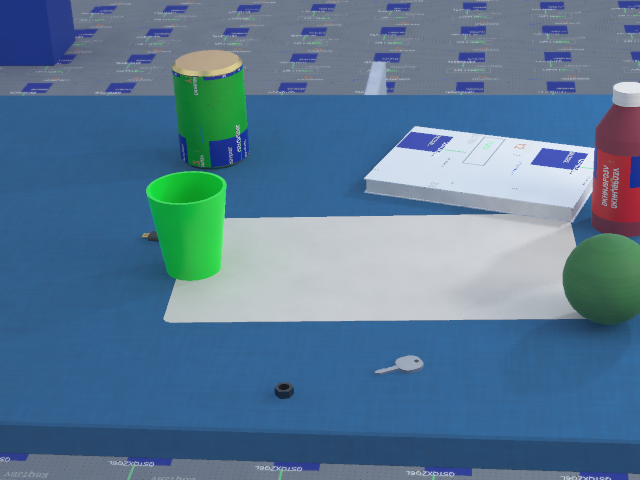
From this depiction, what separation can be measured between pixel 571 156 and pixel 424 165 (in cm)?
15.1

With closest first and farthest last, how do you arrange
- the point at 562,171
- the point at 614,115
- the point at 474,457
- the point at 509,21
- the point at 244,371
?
the point at 474,457 → the point at 244,371 → the point at 614,115 → the point at 562,171 → the point at 509,21

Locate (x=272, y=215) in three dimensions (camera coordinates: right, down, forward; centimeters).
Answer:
(-4.7, -2.4, 133.9)

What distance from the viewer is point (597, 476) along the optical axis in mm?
2343

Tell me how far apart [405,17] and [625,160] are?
3.525 metres

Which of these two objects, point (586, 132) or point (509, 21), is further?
point (509, 21)

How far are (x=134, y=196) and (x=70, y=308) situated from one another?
231 millimetres

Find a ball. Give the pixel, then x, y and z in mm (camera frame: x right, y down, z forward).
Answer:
(604,279), at (225, 31, 1080)

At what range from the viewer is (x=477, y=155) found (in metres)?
1.408

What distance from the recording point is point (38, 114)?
1.616 metres

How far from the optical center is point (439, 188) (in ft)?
4.395

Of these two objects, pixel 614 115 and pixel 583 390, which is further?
pixel 614 115

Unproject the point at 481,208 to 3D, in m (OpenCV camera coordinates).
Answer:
(0.157, -0.031, 1.329)

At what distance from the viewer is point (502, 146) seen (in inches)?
56.13

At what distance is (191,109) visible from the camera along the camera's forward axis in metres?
1.415

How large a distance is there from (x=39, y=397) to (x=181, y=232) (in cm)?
20.8

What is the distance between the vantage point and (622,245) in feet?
3.580

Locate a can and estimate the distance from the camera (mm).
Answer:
(211, 109), 1411 mm

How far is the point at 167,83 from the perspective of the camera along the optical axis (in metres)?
4.204
